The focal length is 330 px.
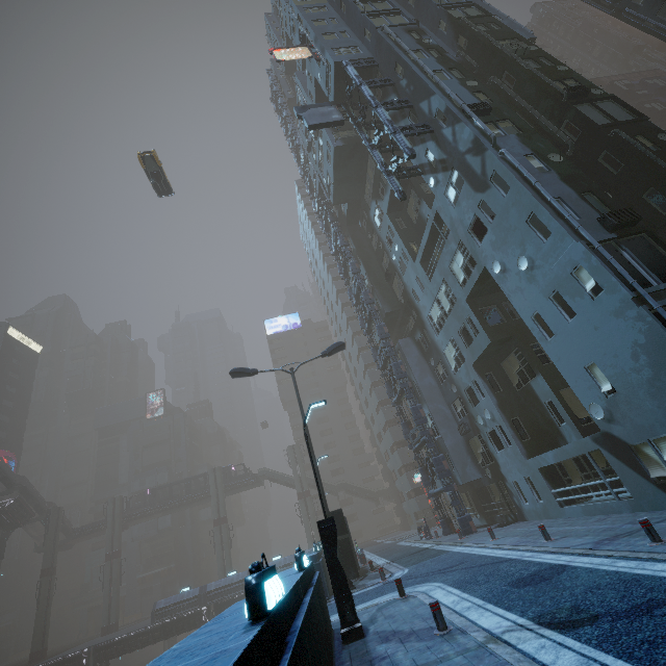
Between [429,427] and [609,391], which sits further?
[429,427]

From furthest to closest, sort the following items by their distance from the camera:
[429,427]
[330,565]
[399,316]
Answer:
[399,316] > [429,427] > [330,565]

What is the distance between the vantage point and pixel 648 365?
35.3ft

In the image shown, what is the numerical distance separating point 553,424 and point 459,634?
45.2ft

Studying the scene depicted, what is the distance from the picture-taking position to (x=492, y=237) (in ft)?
54.0

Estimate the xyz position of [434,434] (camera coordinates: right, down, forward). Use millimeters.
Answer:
(8084, 8084, 26531)

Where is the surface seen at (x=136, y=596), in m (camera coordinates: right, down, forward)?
(-35.27, 47.43, 59.88)

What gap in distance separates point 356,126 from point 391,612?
27362 millimetres

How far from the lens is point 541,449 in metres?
18.5

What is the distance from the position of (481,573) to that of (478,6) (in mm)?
35996

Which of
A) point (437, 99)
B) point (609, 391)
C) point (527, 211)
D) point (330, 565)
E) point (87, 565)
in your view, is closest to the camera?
point (330, 565)

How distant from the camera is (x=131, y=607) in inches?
2341

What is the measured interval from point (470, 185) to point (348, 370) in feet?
173

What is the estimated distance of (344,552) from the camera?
20656mm

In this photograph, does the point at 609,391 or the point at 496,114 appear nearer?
the point at 609,391

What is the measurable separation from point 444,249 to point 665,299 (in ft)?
38.3

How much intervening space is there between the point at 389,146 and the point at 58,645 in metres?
99.6

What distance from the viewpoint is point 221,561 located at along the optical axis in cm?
5125

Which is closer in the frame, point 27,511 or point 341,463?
point 27,511

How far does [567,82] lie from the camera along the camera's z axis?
62.3ft

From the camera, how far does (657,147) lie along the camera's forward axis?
1555 centimetres

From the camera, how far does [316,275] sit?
7644 centimetres

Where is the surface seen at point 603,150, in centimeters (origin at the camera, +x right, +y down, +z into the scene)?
(1315, -889, 1622)
